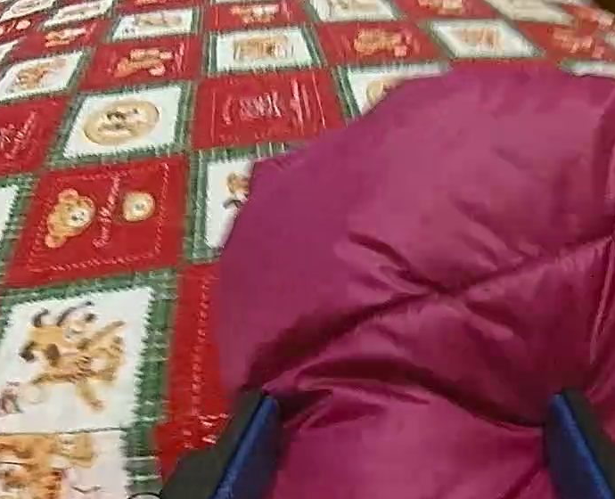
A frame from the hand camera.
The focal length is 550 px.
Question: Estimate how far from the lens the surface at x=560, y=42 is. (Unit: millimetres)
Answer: 468 millimetres

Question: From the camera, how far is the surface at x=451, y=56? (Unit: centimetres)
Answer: 42.7 centimetres

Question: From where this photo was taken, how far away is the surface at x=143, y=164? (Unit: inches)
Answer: 12.5 inches

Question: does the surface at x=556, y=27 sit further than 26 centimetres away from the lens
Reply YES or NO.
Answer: YES

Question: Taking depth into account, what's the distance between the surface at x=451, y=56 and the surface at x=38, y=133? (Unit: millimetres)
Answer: 326 millimetres

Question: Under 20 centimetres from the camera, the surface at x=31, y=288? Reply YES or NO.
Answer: NO

